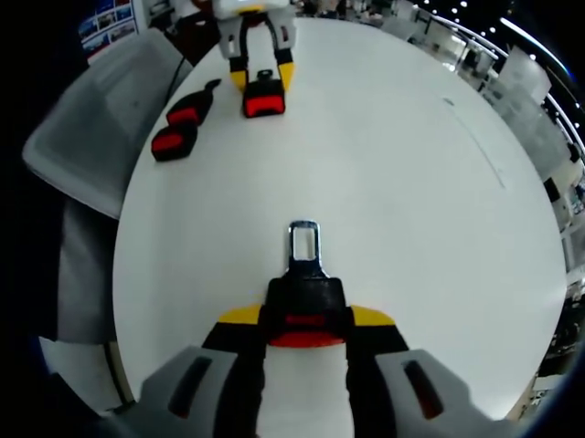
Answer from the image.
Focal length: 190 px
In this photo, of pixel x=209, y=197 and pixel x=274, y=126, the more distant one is pixel x=274, y=126.
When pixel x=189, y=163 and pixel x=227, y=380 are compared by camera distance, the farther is pixel x=189, y=163.
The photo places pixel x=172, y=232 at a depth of 15 cm.
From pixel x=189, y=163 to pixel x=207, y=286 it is 13 cm.
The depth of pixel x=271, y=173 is 18 cm.
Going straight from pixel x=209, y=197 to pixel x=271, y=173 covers 6 cm.
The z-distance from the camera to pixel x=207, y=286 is 13 cm.
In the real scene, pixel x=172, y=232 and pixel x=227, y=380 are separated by 15 cm, point to point.
